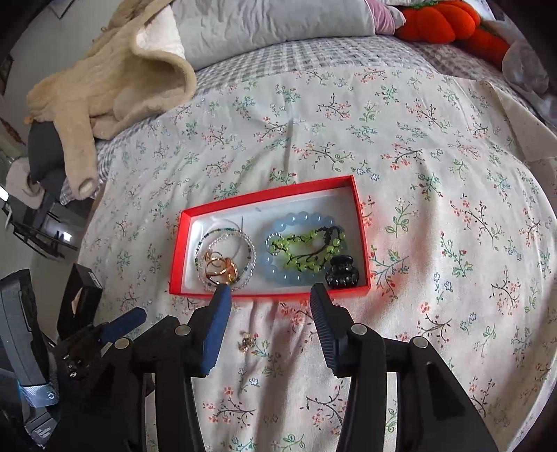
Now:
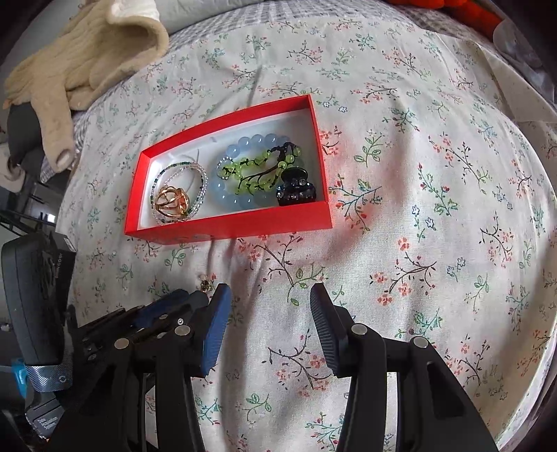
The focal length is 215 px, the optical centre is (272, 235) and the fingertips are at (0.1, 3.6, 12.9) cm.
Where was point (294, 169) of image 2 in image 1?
[342, 256]
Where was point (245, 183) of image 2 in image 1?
[295, 261]
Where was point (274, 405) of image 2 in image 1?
[308, 443]
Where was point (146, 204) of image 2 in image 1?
[190, 265]
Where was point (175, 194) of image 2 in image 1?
[224, 263]
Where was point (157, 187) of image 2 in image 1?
[201, 249]
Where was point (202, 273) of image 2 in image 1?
[245, 331]
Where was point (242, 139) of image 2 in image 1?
[289, 215]
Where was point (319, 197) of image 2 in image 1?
[361, 279]
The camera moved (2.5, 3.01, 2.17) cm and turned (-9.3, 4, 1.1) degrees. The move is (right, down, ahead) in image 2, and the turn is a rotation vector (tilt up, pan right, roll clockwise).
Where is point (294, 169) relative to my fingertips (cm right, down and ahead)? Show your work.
Match in image 1: (342, 256)
Lens distortion: small
Without the rotation = (342, 256) rotated by (9.3, -4, -1.1) degrees = (326, 220)
Shift in y = 220 - 169 = 51 px
Pixels from centre = 220 - 235 = -15 px
Depth = (focal length × move down - pixels from centre × move ahead) / shift = (215 × 3.01 - (-15) × 2.17) / 51 = (647.15 - (-32.55)) / 51 = 679.7 / 51 = 13.3 cm
Right of the camera = (x - centre x) × depth / focal length = (294 - 272) × 13.3 / 215 = 1.4 cm
Down from the camera = (y - centre y) × depth / focal length = (169 - 235) × 13.3 / 215 = -4.1 cm
From the fingertips = (right, down, depth) - fingertips = (1.4, -4.1, 13.3) - (0.1, 3.6, 12.9) = (1.3, -7.7, 0.4) cm
Is that point where the fingertips would close? no
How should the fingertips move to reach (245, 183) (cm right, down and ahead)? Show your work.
Match in image 1: (295, 261)
Lens distortion: small
Without the rotation = (295, 261) rotated by (9.3, -4, -1.1) degrees = (280, 226)
Shift in y = 226 - 183 = 43 px
Pixels from centre = 226 - 235 = -9 px
Depth = (focal length × move down - pixels from centre × move ahead) / shift = (215 × 3.01 - (-9) × 2.17) / 43 = (647.15 - (-19.53)) / 43 = 666.68 / 43 = 15.5 cm
Right of the camera ≈ -2.0 cm
Down from the camera ≈ -3.9 cm
From the fingertips = (right, down, depth) - fingertips = (-2.0, -3.9, 15.5) - (0.1, 3.6, 12.9) = (-2.1, -7.5, 2.6) cm
Is that point where the fingertips would close? no
